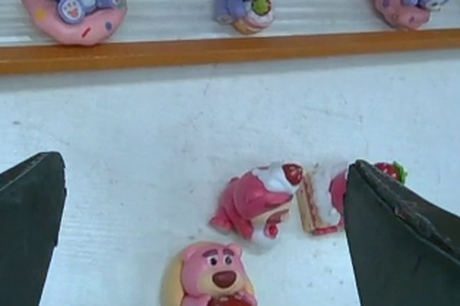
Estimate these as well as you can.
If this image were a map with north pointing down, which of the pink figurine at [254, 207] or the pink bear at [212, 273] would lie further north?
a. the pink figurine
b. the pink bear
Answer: b
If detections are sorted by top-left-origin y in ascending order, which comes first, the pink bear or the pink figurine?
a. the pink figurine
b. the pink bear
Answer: a
